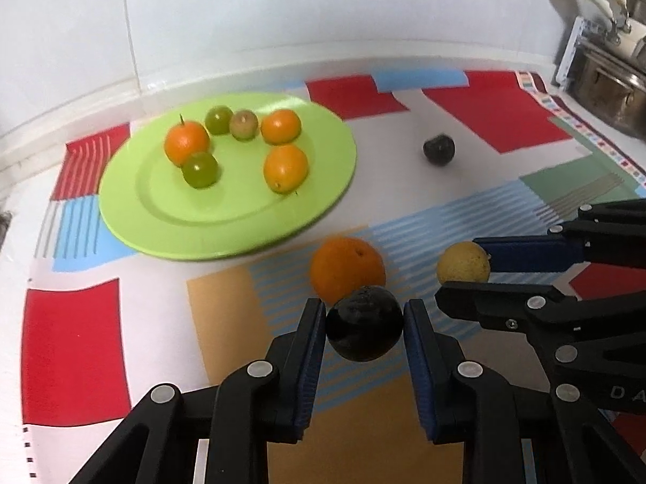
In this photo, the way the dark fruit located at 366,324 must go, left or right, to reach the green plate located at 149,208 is left.
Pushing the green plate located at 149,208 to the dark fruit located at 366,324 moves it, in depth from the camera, closer
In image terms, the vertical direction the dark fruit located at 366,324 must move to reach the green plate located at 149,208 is up.
